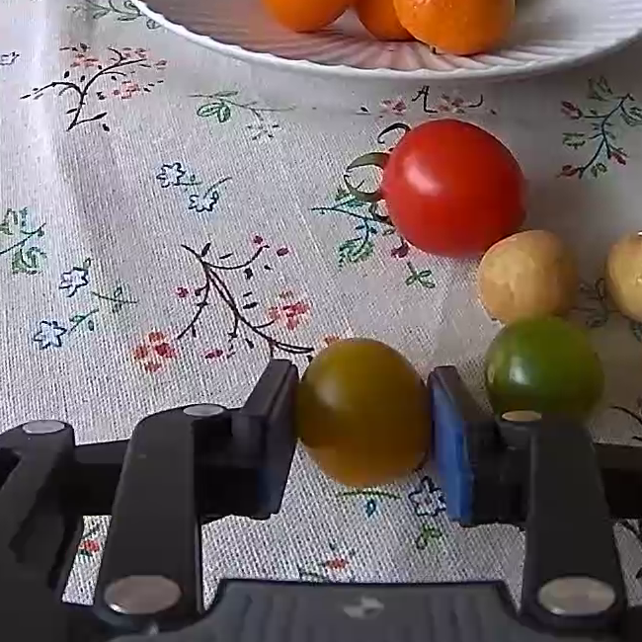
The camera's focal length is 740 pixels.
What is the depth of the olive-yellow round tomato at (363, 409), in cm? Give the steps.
Real size ≈ 3.1 cm
Edges: (363, 339), (363, 487)
Size in pixels = 487 − 339 = 148 px
Distance from the camera = focal length × real size ÷ size in pixels = 740 × 3.1 ÷ 148 = 15.5 cm
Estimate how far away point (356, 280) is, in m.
0.188
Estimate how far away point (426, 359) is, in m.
0.172
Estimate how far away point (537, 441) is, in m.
0.099
